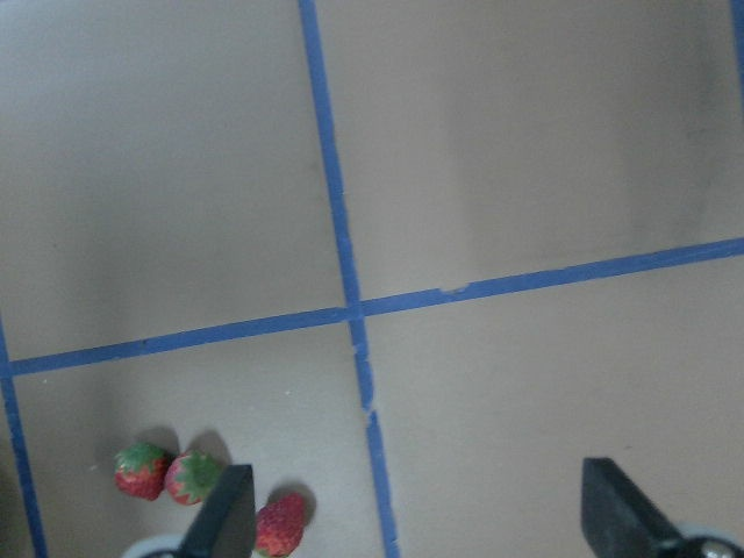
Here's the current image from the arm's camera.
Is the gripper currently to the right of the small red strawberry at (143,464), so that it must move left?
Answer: yes
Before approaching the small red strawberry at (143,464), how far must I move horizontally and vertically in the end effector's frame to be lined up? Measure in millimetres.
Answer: left by 154mm, then down by 71mm
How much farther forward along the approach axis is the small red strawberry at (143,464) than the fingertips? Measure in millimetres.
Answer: roughly 158mm
